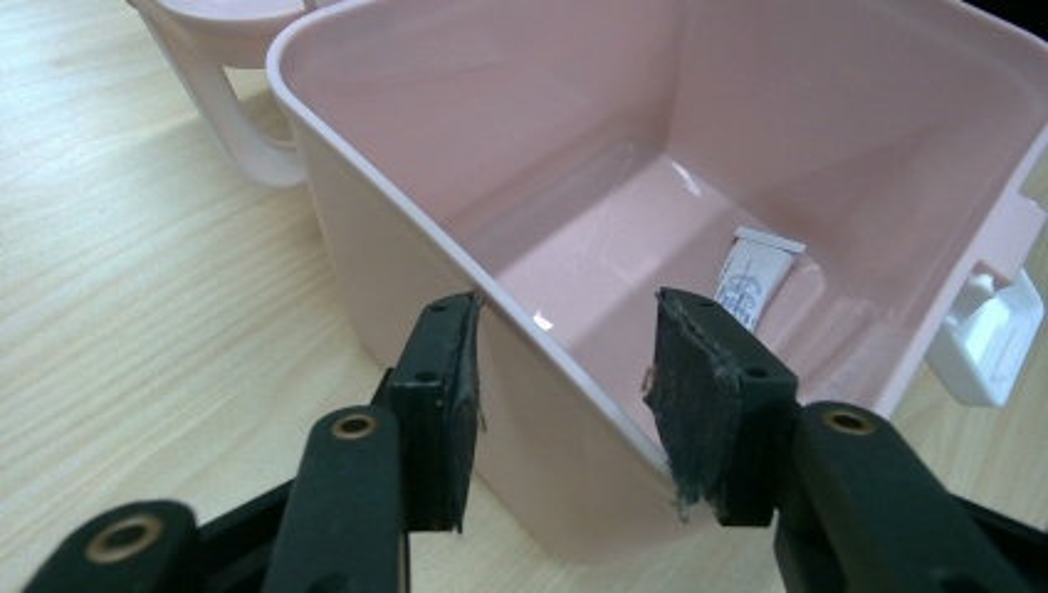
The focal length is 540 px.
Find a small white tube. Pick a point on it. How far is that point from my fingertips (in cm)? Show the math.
Where the fingertips would meet: at (569, 332), depth ≈ 11.4 cm
Small white tube: at (757, 277), depth ≈ 25.9 cm
Forward = object depth − fingertip depth = 25.9 − 11.4 = 14.5 cm
Right of the fingertips ≈ 10.3 cm
Down from the fingertips ≈ -1.7 cm
Distance = √(forward² + right² + down²) = √(14.5² + 10.3² + (-1.7)²) = 17.9 cm
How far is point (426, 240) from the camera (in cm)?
10.5
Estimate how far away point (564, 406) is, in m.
0.096
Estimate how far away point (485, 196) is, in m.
0.247
